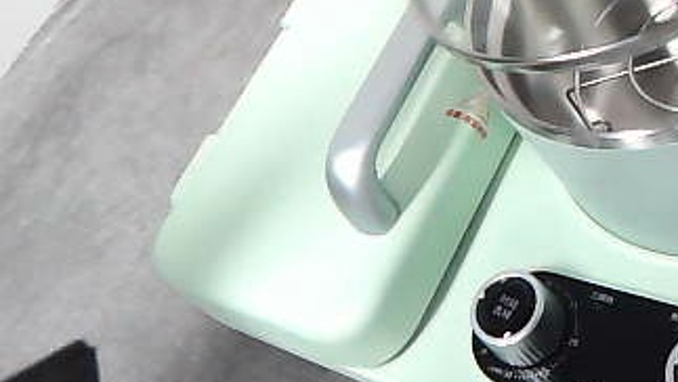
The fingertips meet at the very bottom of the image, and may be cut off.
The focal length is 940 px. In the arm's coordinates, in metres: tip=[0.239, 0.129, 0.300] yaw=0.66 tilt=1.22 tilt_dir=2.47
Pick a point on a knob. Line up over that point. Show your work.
Knob: pixel (517, 311)
Going straight down, the gripper lands: below the picture
Offset right in the picture ≈ -0.075 m
Offset up in the picture ≈ 0.145 m
Picture right, in the arm's axes = (cos(yaw), sin(yaw)) = (cos(0.66), sin(0.66)) = (0.790, 0.613)
Picture up, in the arm's axes = (-sin(yaw), cos(yaw)) = (-0.613, 0.790)
Move = offset right × picture right + offset up × picture up = -0.075 × (0.790, 0.613) + 0.145 × (-0.613, 0.790) = (-0.148, 0.069) m
Target = tip + move = (0.239, 0.129) + (-0.148, 0.069) = (0.091, 0.198) m
Distance to move = √((-0.148)² + 0.069²) = 0.163 m
Already lined up (within 0.02 m)? 0.163 ≥ 0.02, so no
